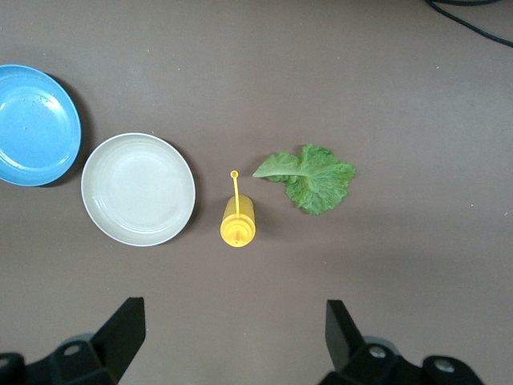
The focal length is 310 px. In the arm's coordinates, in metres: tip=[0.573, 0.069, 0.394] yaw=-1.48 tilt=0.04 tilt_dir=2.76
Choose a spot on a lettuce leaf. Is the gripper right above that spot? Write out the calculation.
Lettuce leaf: pixel (316, 178)
Going straight down, the gripper lands at: (254, 192)
Error right in the image ≈ 0.106 m
Error up in the image ≈ 0.027 m
Image right, in the arm's axes = (cos(yaw), sin(yaw)) = (cos(-1.48), sin(-1.48)) = (0.091, -0.996)
Image up, in the arm's axes = (-sin(yaw), cos(yaw)) = (0.996, 0.091)
Move = error right × image right + error up × image up = 0.106 × (0.091, -0.996) + 0.027 × (0.996, 0.091) = (0.037, -0.103) m
New position = tip + move = (0.573, 0.069) + (0.037, -0.103) = (0.610, -0.034) m
Distance to move = √(0.037² + (-0.103)²) = 0.109 m
Lined up (within 0.02 m)? 0.109 ≥ 0.02, so no
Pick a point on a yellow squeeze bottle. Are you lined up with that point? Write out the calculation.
Yellow squeeze bottle: pixel (237, 224)
Going straight down, the gripper lands at: (254, 192)
Error right in the image ≈ -0.019 m
Error up in the image ≈ -0.020 m
Image right, in the arm's axes = (cos(yaw), sin(yaw)) = (cos(-1.48), sin(-1.48)) = (0.091, -0.996)
Image up, in the arm's axes = (-sin(yaw), cos(yaw)) = (0.996, 0.091)
Move = error right × image right + error up × image up = -0.019 × (0.091, -0.996) + (-0.020) × (0.996, 0.091) = (-0.022, 0.017) m
New position = tip + move = (0.573, 0.069) + (-0.022, 0.017) = (0.551, 0.086) m
Distance to move = √((-0.022)² + 0.017²) = 0.028 m
Lined up (within 0.02 m)? 0.028 ≥ 0.02, so no
